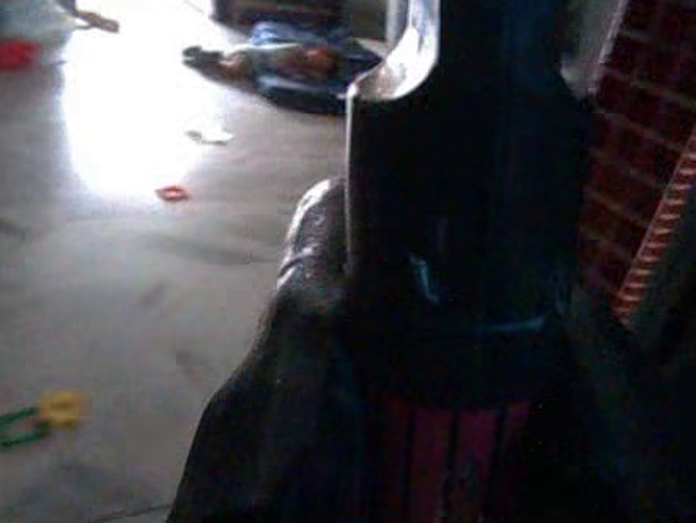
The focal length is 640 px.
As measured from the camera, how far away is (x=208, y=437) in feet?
0.208

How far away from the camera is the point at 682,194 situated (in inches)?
30.04

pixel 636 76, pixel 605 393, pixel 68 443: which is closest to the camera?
pixel 605 393

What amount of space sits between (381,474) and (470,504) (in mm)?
10

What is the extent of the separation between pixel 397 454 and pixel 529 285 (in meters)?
0.024

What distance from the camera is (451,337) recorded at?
0.061 m

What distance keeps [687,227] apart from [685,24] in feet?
0.821

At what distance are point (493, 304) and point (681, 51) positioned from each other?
32.19 inches

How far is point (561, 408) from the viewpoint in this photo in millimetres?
63

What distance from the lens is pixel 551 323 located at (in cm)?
6.3

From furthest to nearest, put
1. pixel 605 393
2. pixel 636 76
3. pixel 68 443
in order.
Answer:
pixel 68 443
pixel 636 76
pixel 605 393

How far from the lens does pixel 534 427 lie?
66mm

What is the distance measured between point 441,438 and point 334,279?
0.021m

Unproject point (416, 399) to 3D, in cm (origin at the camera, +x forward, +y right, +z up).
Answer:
(6.5, 0.7, -1.4)

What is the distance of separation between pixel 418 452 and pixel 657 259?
840 mm

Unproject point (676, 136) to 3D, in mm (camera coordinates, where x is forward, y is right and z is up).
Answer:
(751, 397, 152)

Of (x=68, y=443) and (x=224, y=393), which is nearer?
(x=224, y=393)

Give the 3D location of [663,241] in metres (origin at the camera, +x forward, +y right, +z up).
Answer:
(0.798, 0.403, 0.025)

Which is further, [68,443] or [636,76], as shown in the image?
[68,443]

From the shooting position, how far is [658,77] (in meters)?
0.760

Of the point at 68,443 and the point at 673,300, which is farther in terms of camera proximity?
the point at 68,443

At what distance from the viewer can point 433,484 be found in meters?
0.070

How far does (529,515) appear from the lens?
0.066 metres
